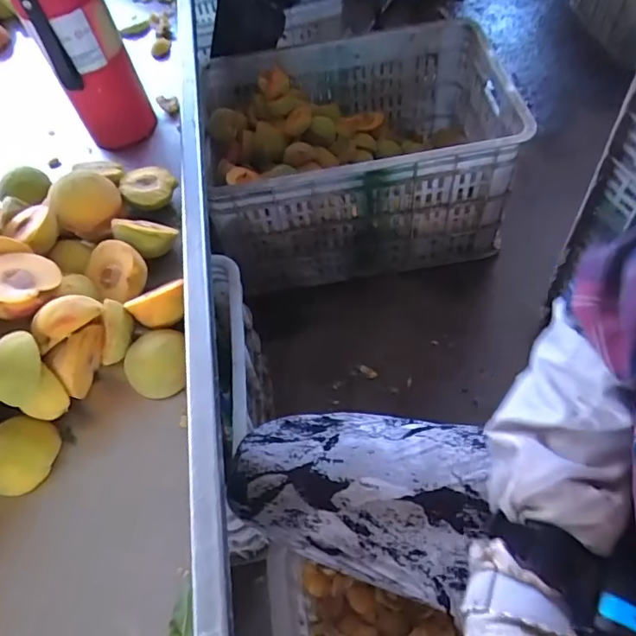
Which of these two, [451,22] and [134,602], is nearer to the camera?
[134,602]

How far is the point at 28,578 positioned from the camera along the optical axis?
39.6cm

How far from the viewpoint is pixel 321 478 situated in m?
0.450

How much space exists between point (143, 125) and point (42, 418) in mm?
364

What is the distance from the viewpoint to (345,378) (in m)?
0.887

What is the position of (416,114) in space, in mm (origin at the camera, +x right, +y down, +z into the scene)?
(209, -434, 1123)

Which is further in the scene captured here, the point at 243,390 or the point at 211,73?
the point at 211,73

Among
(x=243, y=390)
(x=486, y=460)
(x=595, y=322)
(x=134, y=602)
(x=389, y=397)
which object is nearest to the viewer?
(x=595, y=322)

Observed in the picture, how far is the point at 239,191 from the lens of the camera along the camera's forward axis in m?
0.767

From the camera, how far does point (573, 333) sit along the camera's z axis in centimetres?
36.6

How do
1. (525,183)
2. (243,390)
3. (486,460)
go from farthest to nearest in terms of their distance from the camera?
(525,183) → (243,390) → (486,460)

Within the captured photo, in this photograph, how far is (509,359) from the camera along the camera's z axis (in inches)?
35.24

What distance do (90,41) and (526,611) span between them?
609 millimetres

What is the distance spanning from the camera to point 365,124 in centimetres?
103.6

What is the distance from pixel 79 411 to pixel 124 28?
594mm

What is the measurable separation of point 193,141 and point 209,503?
1.192ft

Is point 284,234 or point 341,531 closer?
point 341,531

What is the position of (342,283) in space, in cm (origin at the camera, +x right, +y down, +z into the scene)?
(4.6, -6.4, 99.4)

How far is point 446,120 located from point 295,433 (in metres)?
0.883

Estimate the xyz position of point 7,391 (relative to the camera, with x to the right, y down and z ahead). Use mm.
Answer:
(-241, 57, 409)

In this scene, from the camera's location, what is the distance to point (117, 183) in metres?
0.557

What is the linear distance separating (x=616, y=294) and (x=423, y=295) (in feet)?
2.254

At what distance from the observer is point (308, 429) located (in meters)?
0.493
